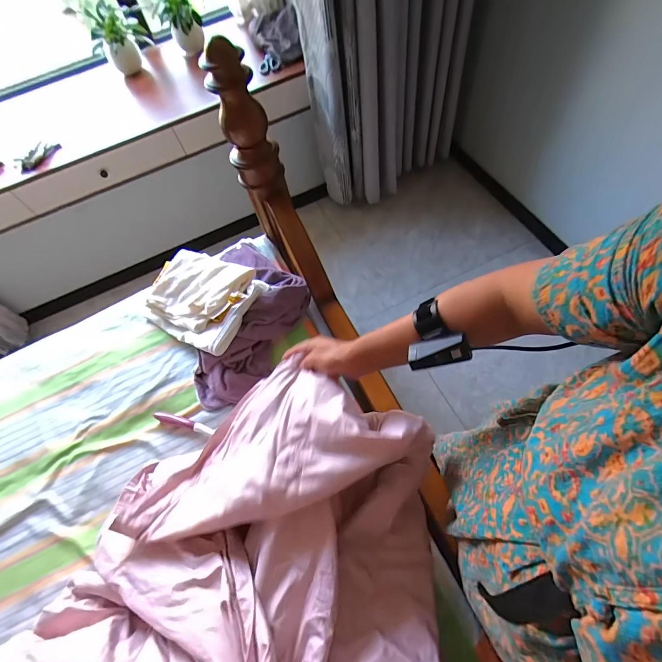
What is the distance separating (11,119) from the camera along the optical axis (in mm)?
1638

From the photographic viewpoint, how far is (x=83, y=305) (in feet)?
6.152

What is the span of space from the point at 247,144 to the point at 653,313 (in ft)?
2.705

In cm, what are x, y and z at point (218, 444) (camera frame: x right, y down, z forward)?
(-20.9, 21.1, 67.4)

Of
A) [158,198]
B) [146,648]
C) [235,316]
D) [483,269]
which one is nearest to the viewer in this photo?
[146,648]

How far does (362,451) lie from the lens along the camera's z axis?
0.494m

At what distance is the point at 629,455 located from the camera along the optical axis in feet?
0.742

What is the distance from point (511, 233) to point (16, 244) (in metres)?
2.209

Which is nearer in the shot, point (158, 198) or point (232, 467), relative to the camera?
point (232, 467)

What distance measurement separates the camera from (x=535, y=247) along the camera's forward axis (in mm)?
1727

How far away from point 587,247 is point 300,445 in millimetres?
426

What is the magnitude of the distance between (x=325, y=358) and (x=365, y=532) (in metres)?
0.296

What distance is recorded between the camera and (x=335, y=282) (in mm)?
1717

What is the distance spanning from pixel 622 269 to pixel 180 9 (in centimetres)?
188.2

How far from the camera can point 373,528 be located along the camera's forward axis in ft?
1.926

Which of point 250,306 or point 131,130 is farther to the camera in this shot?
point 131,130

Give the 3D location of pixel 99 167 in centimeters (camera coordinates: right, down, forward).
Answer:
(-88.1, -62.3, 137.8)

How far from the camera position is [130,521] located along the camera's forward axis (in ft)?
1.905

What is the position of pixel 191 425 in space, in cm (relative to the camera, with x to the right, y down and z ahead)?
(-31.4, 21.3, 81.3)

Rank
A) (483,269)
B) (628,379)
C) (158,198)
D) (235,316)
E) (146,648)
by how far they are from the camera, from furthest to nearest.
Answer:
(483,269) → (158,198) → (235,316) → (146,648) → (628,379)

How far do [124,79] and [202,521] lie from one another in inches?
72.25

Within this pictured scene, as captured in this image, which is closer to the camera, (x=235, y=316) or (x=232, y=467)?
(x=232, y=467)

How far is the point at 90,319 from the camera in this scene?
1.010 m
